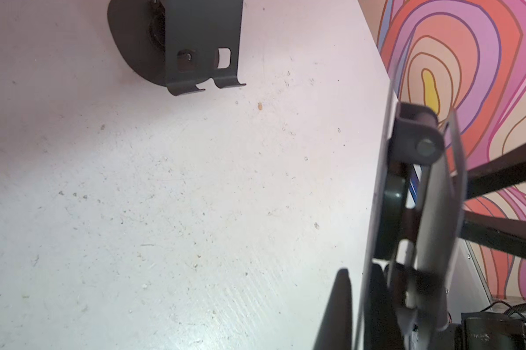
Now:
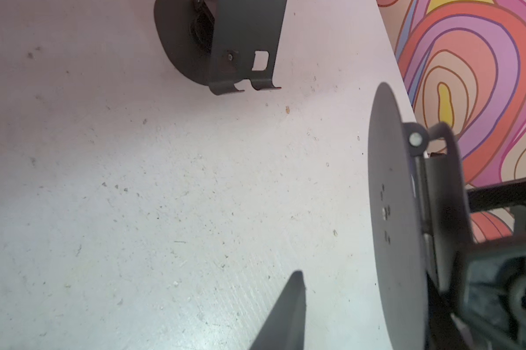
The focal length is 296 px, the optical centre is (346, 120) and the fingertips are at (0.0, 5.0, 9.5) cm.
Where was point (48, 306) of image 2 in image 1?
[5, 317]
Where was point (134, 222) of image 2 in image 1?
[96, 229]
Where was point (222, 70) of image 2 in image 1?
[180, 70]
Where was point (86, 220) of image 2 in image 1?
[43, 230]
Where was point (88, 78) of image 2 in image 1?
[38, 87]
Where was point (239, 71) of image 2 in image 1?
[200, 70]
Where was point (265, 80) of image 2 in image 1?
[229, 78]
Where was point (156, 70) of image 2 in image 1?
[112, 74]
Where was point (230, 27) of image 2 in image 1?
[183, 26]
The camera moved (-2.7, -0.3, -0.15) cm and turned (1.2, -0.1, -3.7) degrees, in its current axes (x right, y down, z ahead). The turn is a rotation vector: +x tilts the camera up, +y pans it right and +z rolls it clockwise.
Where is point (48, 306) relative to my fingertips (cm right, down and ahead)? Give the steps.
Same point in image 1: (5, 317)
Lens distortion: small
Without the rotation = (5, 317) rotated by (-1.2, 0.1, 3.7) degrees = (-11, 303)
Disparity in x = -11 - 48 = -59 px
Pixels from centre = -11 - 346 = -357 px
Depth = (focal length * move right - pixels from centre * move ahead) / disparity = (296 * (-2.7) - (-357) * (-0.15)) / (-59) = (-799.2 - 53.55) / (-59) = -852.75 / (-59) = 14.5 cm
Right of the camera ~ -14.7 cm
Down from the camera ~ 8.6 cm
From the fingertips = (right, down, depth) - fingertips = (-14.7, 8.6, 14.5) - (0.0, 5.0, 9.5) = (-14.7, 3.6, 5.0) cm
If I closed now, would that point be between the fingertips? no
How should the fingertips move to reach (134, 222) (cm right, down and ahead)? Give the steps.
Same point in image 1: (96, 229)
Lens distortion: small
Without the rotation = (96, 229) rotated by (-1.2, 0.1, 3.7) degrees = (88, 219)
Disparity in x = 88 - 134 = -46 px
Pixels from centre = 88 - 346 = -258 px
Depth = (focal length * move right - pixels from centre * move ahead) / disparity = (296 * (-2.7) - (-258) * (-0.15)) / (-46) = (-799.2 - 38.7) / (-46) = -837.9 / (-46) = 18.2 cm
Right of the camera ~ -13.1 cm
Down from the camera ~ 5.9 cm
From the fingertips = (right, down, depth) - fingertips = (-13.1, 5.9, 18.2) - (0.0, 5.0, 9.5) = (-13.1, 0.9, 8.7) cm
If I closed now, would that point be between the fingertips? no
